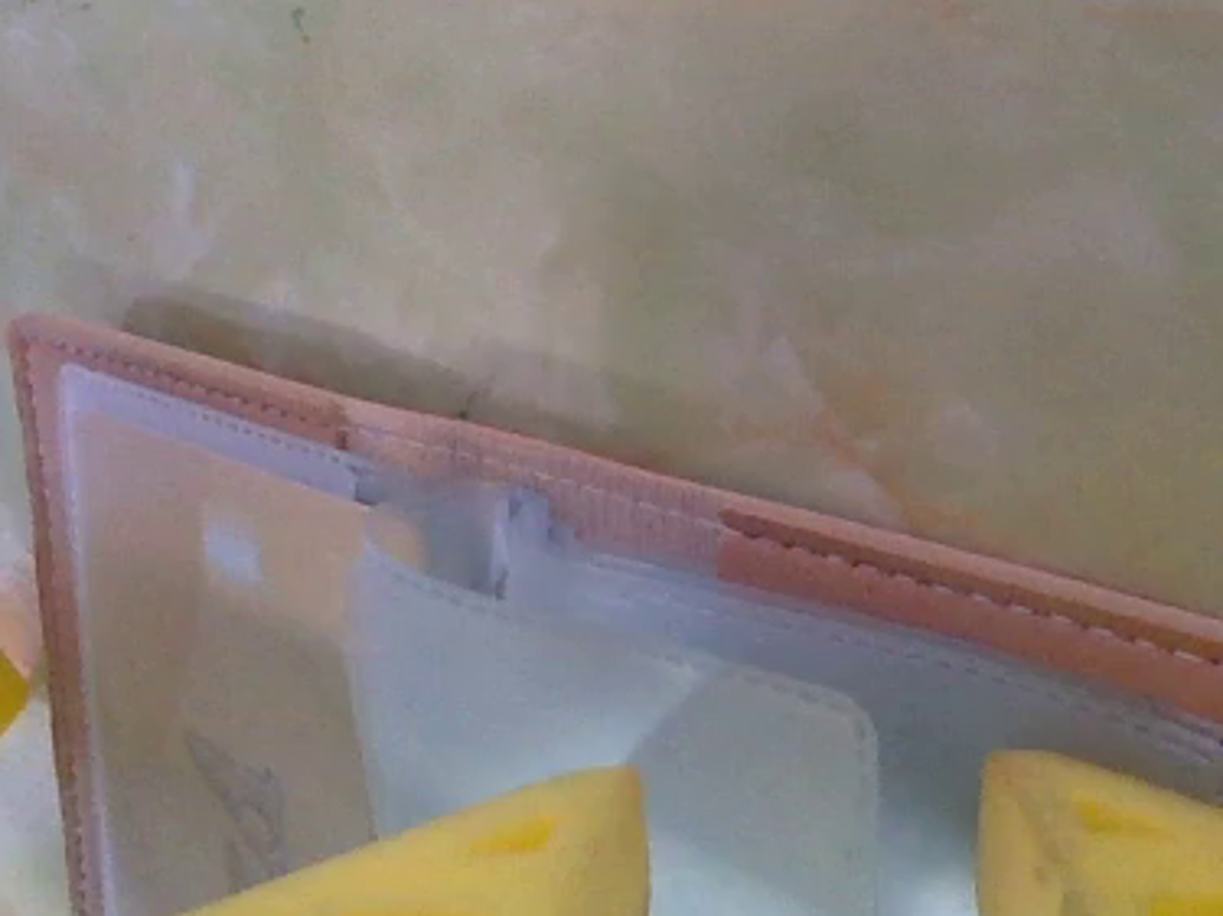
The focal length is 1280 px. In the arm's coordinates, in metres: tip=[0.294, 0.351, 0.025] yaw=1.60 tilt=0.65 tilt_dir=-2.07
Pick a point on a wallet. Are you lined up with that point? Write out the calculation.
Wallet: at (337, 614)
Where the gripper would land, going straight down: (872, 773)
Offset right in the image ≈ -0.059 m
Offset up in the image ≈ 0.004 m
Image right, in the arm's axes = (cos(yaw), sin(yaw)) = (cos(1.60), sin(1.60)) = (-0.029, 1.000)
Image up, in the arm's axes = (-sin(yaw), cos(yaw)) = (-1.000, -0.029)
Move = offset right × image right + offset up × image up = -0.059 × (-0.029, 1.000) + 0.004 × (-1.000, -0.029) = (-0.002, -0.059) m
Target = tip + move = (0.294, 0.351) + (-0.002, -0.059) = (0.292, 0.292) m
Length of the move = √((-0.002)² + (-0.059)²) = 0.059 m
Lined up (within 0.02 m)? 0.059 ≥ 0.02, so no
